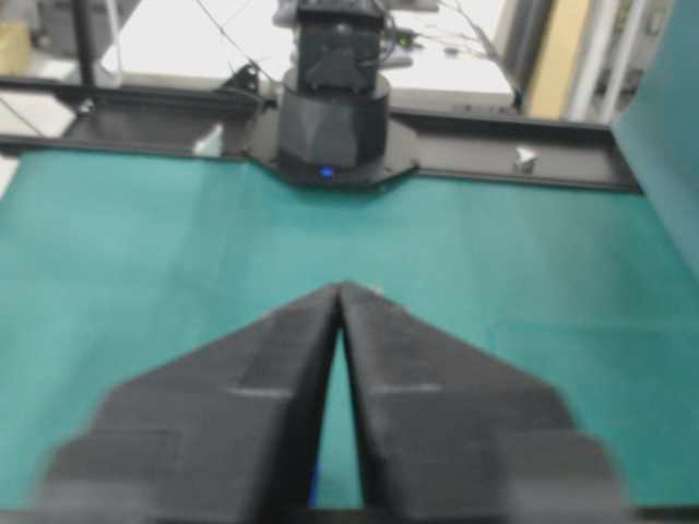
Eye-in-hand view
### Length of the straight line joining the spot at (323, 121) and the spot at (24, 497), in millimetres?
Best guess: 449 mm.

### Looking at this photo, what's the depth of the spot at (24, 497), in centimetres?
That's 42 cm.

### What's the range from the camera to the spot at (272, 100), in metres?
0.85 m or so.

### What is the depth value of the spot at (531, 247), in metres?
Its depth is about 0.70 m.

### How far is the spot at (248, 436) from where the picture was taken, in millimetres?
Its depth is about 80 mm.

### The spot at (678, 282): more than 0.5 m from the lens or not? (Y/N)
Y.

